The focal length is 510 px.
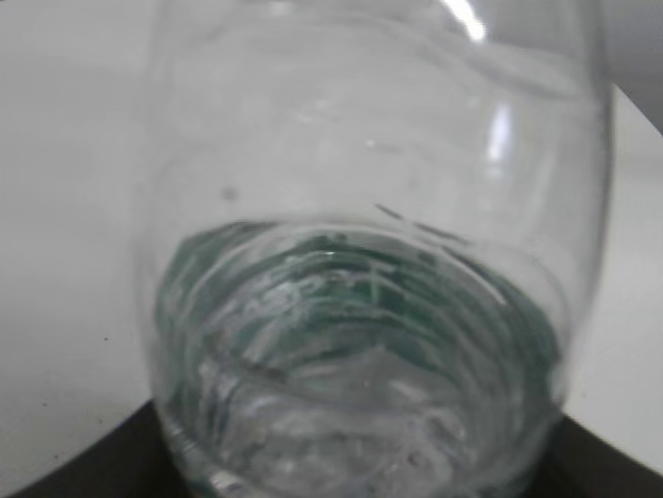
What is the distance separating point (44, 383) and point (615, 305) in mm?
220

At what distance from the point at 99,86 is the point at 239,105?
8.8 cm

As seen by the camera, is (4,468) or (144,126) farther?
(144,126)

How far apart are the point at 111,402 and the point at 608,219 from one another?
25.4 cm

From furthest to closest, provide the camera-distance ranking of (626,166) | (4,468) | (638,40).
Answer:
(638,40) → (626,166) → (4,468)

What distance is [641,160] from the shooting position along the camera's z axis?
0.341m

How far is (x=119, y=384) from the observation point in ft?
0.520

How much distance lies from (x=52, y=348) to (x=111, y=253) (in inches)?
1.88

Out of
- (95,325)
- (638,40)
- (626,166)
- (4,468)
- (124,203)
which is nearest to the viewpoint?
(4,468)

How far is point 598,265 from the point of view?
249 millimetres

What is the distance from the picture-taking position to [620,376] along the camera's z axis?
0.191 m

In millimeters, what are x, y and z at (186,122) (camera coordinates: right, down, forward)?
(-82, -62, 290)

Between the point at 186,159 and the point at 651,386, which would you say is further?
the point at 186,159

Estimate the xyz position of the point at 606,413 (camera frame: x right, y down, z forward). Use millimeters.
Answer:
(94, 62, 177)

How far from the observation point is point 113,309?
18.2 cm

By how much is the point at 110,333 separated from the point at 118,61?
0.243 meters

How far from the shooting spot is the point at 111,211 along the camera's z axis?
225mm

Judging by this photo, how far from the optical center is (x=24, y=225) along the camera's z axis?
8.25 inches

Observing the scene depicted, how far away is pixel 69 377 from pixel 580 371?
17.5 cm

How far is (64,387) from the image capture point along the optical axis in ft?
0.510

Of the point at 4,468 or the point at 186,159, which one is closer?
the point at 4,468

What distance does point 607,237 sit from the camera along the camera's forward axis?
0.864 ft

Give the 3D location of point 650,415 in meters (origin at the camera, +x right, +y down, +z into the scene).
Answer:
(0.111, 0.064, 0.179)
